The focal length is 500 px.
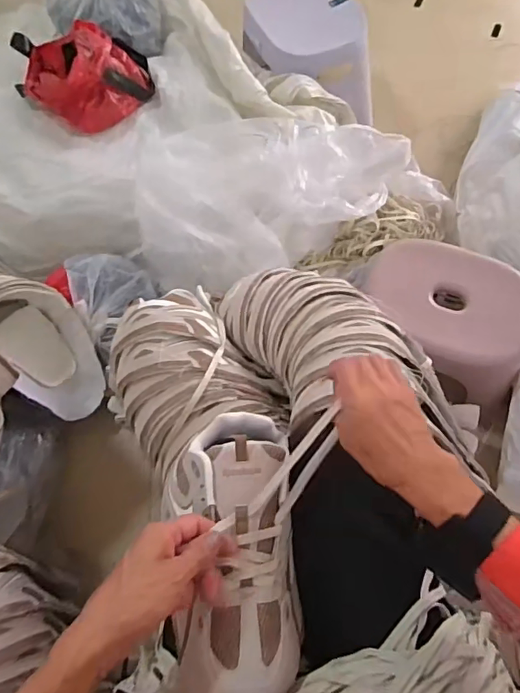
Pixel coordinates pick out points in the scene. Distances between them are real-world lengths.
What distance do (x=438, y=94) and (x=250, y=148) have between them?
658 mm

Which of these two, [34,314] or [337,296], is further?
[34,314]

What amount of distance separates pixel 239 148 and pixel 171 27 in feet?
1.668

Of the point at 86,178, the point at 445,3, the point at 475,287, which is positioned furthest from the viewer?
the point at 445,3

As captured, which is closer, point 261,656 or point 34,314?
point 261,656

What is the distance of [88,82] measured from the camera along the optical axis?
969 mm

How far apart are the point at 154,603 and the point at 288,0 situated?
1141 millimetres

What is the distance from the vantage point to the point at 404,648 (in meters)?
0.415

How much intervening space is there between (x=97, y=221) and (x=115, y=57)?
32.7cm

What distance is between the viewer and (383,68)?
1.274 metres

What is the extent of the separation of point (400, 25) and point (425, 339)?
1.049 m

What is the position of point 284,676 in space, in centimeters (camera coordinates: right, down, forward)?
(2.1, 26.4, 41.9)

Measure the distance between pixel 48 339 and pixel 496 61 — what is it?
1295mm

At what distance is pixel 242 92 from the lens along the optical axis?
1002 millimetres

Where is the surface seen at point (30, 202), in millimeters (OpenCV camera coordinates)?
(-425, -273, 973)

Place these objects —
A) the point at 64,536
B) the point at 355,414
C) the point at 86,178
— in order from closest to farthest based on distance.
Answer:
the point at 355,414 < the point at 64,536 < the point at 86,178

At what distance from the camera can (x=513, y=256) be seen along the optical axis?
3.083 ft

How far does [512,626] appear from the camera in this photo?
33.9 cm

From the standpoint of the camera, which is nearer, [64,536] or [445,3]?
[64,536]

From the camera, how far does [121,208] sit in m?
1.027

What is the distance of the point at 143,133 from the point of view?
39.86 inches

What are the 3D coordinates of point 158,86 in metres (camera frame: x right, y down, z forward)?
(-0.209, -0.546, 1.049)

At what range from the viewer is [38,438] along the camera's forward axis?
898mm
